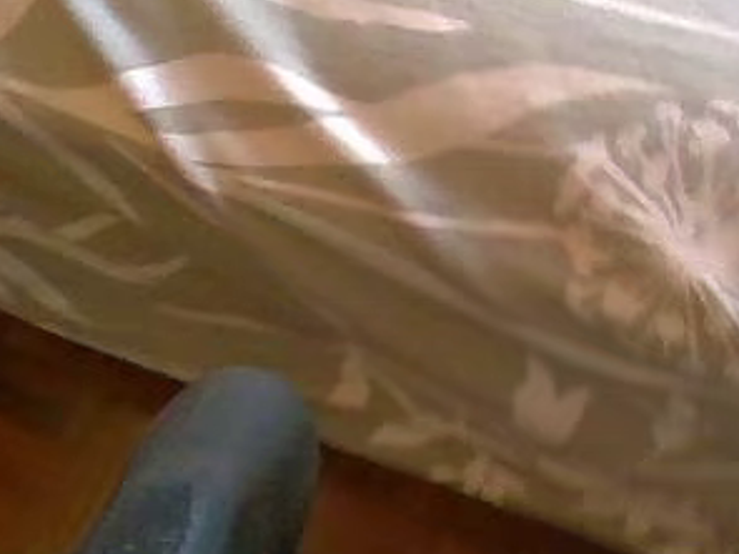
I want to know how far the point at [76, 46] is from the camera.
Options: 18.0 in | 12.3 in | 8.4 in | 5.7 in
12.3 in
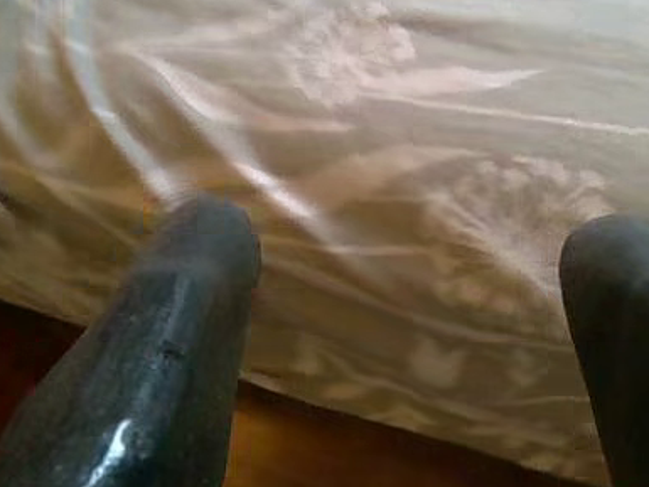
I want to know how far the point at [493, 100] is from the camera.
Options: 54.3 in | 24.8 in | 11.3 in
11.3 in
